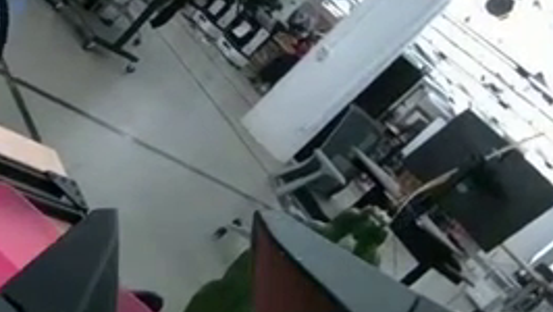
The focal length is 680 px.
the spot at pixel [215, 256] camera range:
3.92 meters
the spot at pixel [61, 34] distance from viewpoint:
4.70 meters
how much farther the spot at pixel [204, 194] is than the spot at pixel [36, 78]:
0.93 meters
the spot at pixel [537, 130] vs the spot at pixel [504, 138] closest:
the spot at pixel [504, 138]
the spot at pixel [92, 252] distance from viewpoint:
0.08 meters
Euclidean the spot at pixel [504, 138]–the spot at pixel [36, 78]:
2.43 meters
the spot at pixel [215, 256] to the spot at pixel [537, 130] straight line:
2.59 meters
